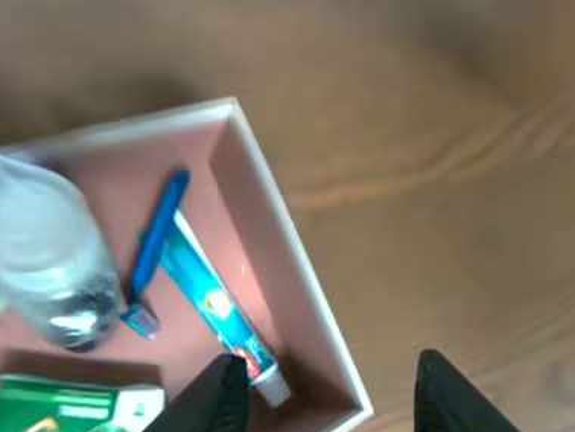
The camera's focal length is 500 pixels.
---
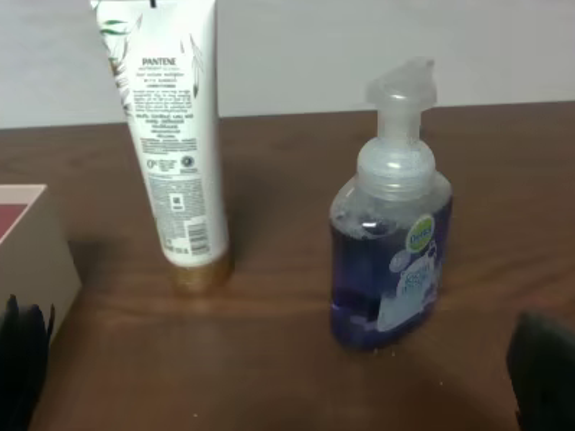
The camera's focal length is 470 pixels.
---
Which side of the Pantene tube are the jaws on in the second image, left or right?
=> Right
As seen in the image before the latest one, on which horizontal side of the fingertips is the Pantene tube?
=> Left
